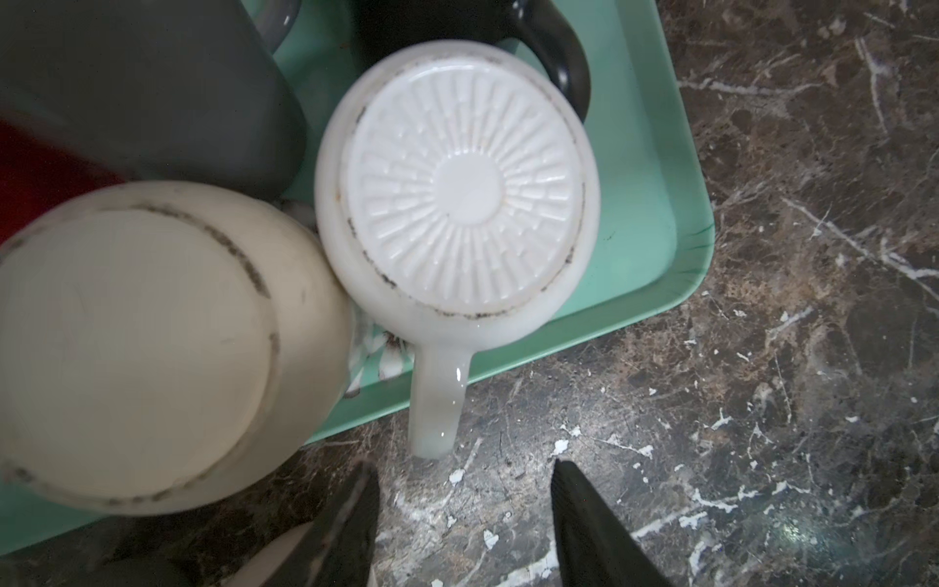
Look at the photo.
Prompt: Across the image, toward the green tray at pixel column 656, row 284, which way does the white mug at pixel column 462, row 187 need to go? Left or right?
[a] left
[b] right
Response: b

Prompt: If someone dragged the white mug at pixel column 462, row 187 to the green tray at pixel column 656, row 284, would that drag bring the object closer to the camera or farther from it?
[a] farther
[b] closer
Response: a

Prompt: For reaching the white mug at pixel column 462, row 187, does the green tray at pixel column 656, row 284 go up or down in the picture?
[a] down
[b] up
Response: b

